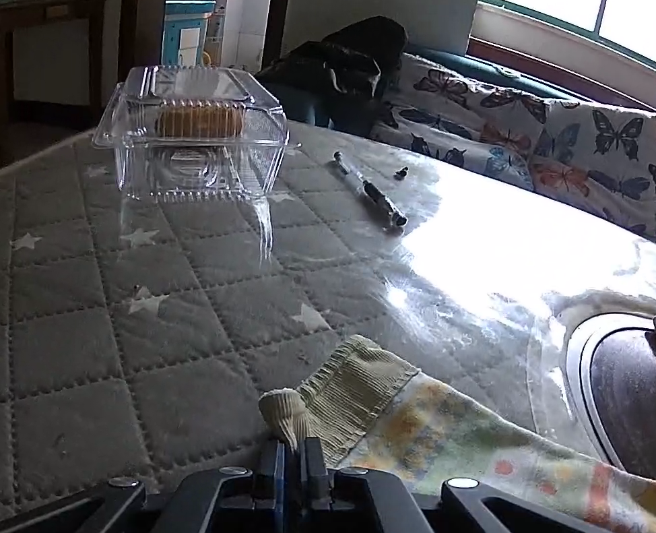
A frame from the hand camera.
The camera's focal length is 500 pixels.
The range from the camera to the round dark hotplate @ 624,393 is 26.3 cm.
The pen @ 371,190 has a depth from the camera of 41.4 cm.
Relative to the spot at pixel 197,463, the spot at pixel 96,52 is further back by 201.4 cm.
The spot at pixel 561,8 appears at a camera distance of 225.5 cm.
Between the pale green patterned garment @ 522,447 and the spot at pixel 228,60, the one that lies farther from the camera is the spot at pixel 228,60.
